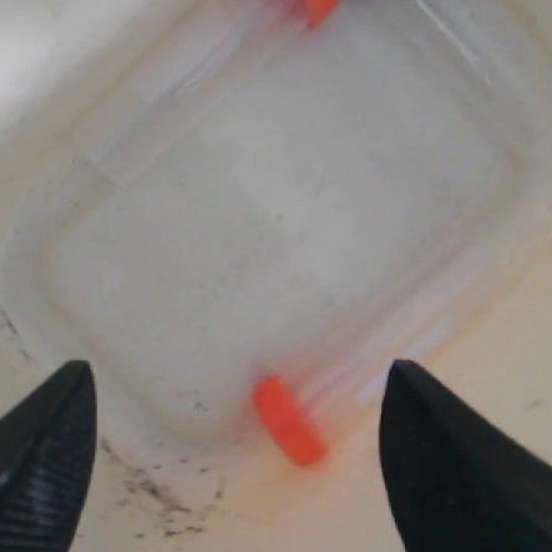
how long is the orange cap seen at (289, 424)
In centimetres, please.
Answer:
It measures roughly 4.2 centimeters.
